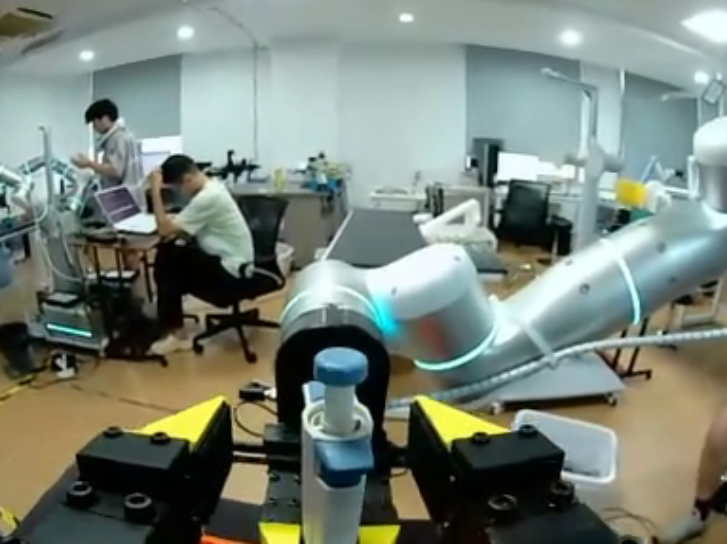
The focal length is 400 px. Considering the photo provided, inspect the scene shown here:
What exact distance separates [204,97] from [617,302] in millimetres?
5424

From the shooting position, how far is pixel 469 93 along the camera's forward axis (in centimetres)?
459.1

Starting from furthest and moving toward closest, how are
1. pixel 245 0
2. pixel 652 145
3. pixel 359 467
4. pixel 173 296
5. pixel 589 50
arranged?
pixel 652 145 → pixel 589 50 → pixel 245 0 → pixel 173 296 → pixel 359 467

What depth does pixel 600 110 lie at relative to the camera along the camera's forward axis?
4.540 meters

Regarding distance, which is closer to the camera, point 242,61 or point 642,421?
point 642,421

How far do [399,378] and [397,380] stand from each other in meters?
0.020

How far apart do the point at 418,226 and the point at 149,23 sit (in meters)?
3.327

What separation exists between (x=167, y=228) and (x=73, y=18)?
2.743 meters

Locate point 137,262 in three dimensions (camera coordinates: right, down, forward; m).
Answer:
(-1.609, -0.054, 2.566)

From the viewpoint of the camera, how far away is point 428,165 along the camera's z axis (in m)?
4.837

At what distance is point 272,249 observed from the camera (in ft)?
7.809

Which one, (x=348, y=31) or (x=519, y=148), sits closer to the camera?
(x=348, y=31)

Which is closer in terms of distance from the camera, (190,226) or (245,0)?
(190,226)

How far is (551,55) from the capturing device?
171.67 inches

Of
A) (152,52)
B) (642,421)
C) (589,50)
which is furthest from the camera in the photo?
(152,52)

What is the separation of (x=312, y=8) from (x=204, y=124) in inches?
92.64

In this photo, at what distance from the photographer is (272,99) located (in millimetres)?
4415

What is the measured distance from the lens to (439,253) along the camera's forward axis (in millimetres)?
387

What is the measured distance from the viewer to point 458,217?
1.999 meters

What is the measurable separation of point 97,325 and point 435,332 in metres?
2.304

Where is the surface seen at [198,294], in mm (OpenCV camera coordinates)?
(-921, 136, 2128)

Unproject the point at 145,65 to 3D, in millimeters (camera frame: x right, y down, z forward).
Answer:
(-2996, -2906, 4493)

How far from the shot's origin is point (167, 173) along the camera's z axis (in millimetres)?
1968
